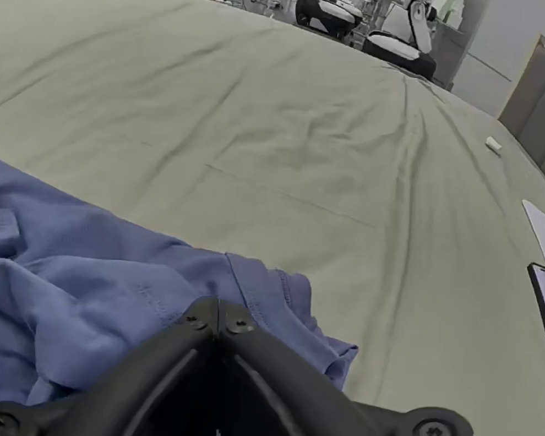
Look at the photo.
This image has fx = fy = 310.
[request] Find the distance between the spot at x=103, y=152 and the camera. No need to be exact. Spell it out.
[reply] two hundred fifty-one millimetres
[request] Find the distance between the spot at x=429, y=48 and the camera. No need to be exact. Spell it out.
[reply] two thousand four hundred three millimetres
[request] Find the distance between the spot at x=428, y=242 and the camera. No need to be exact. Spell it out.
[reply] three hundred twenty-two millimetres
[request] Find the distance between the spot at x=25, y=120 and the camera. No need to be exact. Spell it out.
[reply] two hundred thirty-seven millimetres
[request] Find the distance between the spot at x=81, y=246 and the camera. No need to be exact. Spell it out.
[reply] one hundred fifty-seven millimetres
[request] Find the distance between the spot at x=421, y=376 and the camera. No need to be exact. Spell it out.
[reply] two hundred thirteen millimetres
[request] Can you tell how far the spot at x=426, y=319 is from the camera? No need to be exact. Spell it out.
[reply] two hundred fifty-two millimetres
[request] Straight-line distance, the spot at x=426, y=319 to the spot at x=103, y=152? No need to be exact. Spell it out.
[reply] three hundred twenty-six millimetres
